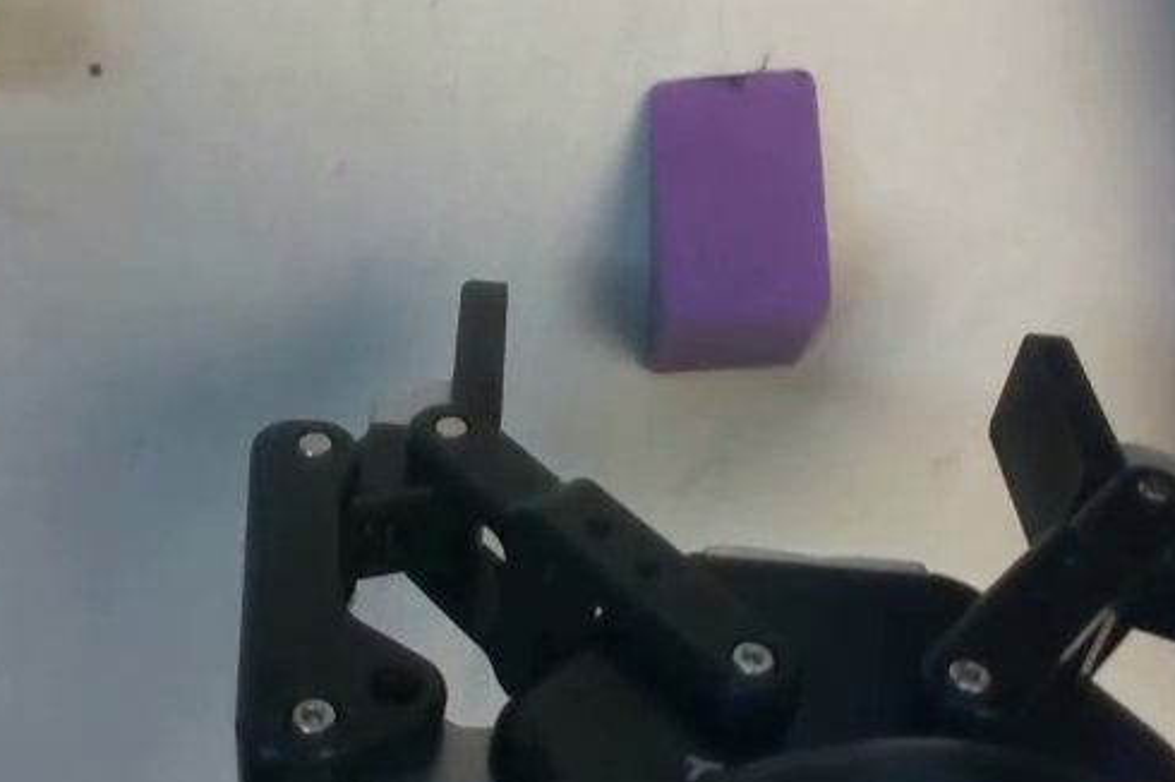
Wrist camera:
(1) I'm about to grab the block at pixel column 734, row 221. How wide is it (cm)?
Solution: approximately 2.9cm
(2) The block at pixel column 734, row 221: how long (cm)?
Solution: approximately 5.2cm
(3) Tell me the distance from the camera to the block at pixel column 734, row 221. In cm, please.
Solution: approximately 24.8cm
